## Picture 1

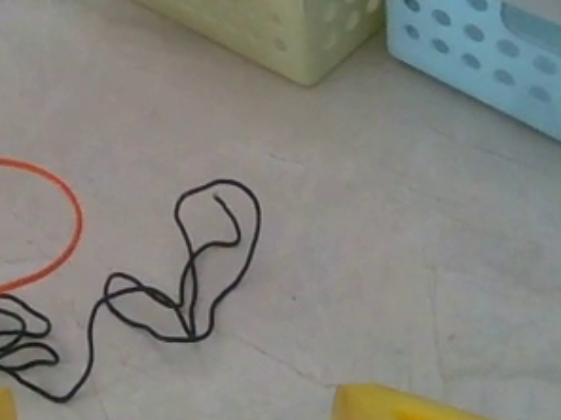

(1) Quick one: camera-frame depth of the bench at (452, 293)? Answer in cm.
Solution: 27.4
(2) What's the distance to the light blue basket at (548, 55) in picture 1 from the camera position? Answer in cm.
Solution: 27.5
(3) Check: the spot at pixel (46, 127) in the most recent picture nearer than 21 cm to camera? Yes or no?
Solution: No
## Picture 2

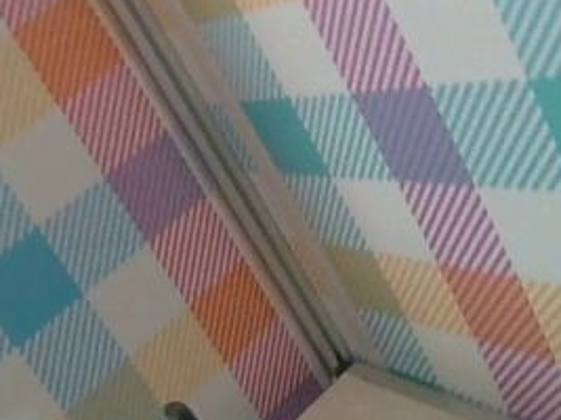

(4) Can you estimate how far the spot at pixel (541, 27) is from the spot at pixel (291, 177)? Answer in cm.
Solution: 37.6
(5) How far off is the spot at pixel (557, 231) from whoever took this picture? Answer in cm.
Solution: 60.0
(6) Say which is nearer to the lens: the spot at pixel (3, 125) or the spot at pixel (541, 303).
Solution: spot at pixel (541, 303)
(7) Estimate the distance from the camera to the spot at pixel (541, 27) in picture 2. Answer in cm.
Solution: 49.9
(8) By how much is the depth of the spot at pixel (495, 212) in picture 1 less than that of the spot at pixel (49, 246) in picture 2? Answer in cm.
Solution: 52.2
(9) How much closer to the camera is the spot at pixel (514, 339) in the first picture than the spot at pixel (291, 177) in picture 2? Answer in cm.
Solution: 57.6
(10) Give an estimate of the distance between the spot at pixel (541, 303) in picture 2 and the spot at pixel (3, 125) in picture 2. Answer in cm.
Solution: 50.7
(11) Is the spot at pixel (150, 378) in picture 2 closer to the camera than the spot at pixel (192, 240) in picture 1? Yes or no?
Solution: No
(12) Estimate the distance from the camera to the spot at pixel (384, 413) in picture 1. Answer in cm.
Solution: 8.4
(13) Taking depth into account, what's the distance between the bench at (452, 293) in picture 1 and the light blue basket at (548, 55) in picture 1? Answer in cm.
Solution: 9.0
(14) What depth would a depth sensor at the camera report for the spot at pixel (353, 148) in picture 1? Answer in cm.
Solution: 31.8
